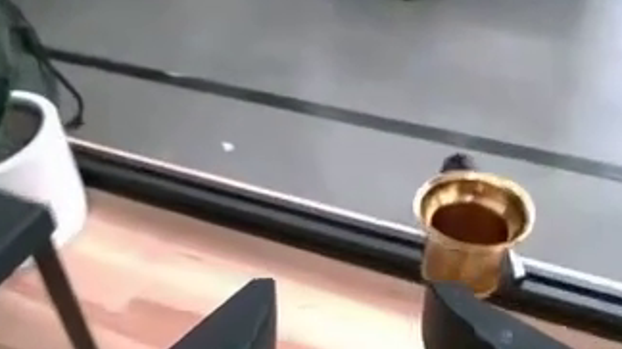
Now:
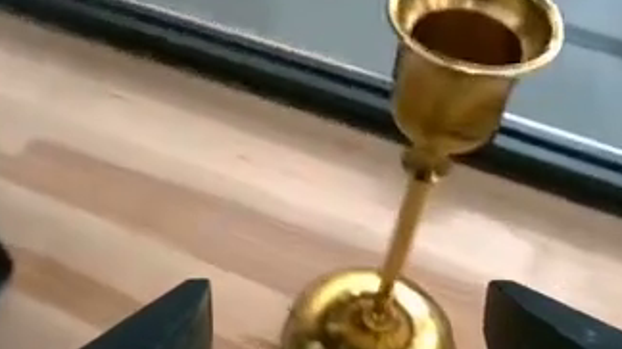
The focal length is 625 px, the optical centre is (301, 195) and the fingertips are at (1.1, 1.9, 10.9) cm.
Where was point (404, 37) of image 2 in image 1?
[425, 226]
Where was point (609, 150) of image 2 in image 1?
out of view
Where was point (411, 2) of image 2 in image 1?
[429, 201]
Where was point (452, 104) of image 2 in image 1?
[463, 270]
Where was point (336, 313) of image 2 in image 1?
out of view
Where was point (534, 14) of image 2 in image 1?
[512, 203]
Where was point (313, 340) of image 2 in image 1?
out of view
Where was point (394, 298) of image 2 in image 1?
out of view
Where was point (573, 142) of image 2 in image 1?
[595, 285]
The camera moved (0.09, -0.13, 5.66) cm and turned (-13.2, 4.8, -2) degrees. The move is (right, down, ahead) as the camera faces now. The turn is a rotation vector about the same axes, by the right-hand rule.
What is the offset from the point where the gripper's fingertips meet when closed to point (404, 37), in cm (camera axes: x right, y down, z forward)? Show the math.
In image 1: (425, 226)
Lens distortion: small
With the camera's turn undone = (425, 226) rotated by (13.2, -4.8, 2) degrees = (374, 85)
Parallax in y = 85 - 37 = 48 px
Pixels from centre = 85 - 195 = -110 px
Depth = (focal length · move down - pixels from centre · move ahead) / parallax = (625 · (-0.13) - (-110) · 5.66) / 48 = (-81.25 - (-622.6)) / 48 = 541.35 / 48 = 11.3 cm
Right of the camera = (x - centre x) · depth / focal length = (404 - 301) · 11.3 / 625 = 1.9 cm
Down from the camera = (y - centre y) · depth / focal length = (37 - 195) · 11.3 / 625 = -2.9 cm
From the fingertips = (right, down, depth) - fingertips = (1.9, -2.9, 11.3) - (1.1, 1.9, 10.9) = (0.8, -4.8, 0.4) cm
Between the fingers? no
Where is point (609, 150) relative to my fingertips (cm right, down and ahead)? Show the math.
In image 1: out of view, so can't triangulate
Depth ≈ 29.0 cm
Right of the camera = (x - centre x) · depth / focal length = (609 - 301) · 29.0 / 625 = 14.3 cm
Down from the camera = (y - centre y) · depth / focal length = (150 - 195) · 29.0 / 625 = -2.1 cm
From the fingertips = (right, down, depth) - fingertips = (14.3, -2.1, 29.0) - (1.1, 1.9, 10.9) = (13.2, -4.0, 18.1) cm
Between the fingers? no
